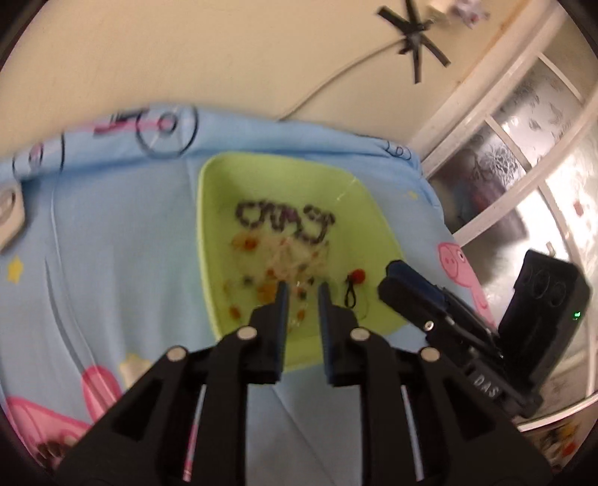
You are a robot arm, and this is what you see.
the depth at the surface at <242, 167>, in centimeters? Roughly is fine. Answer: 20 cm
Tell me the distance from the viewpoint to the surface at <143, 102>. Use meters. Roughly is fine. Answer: 0.17 m
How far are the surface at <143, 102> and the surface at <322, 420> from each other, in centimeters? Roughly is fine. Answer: 35 cm
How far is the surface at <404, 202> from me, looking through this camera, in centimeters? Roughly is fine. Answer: 39 cm
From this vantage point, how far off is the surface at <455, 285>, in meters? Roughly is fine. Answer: 0.32 m
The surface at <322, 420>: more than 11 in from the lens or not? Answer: no
